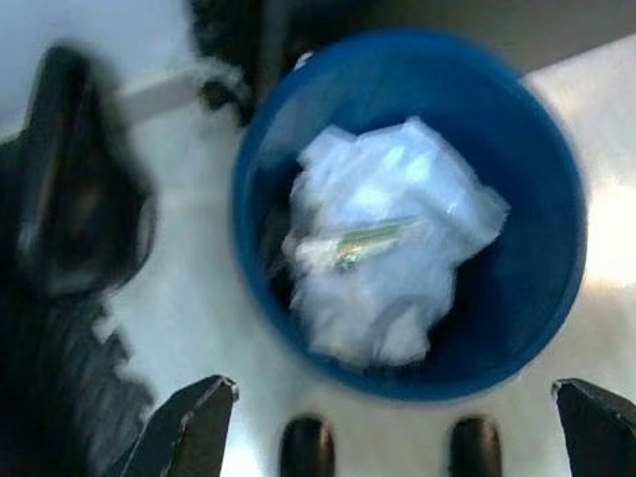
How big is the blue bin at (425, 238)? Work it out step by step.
Real span ≈ 28.8 cm
Opposite edges: (294, 70), (524, 365)
Span in the image = √((524 − 294)² + (365 − 70)²) = 374 px
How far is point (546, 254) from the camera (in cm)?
49.7
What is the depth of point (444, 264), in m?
0.579
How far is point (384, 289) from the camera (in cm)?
55.6
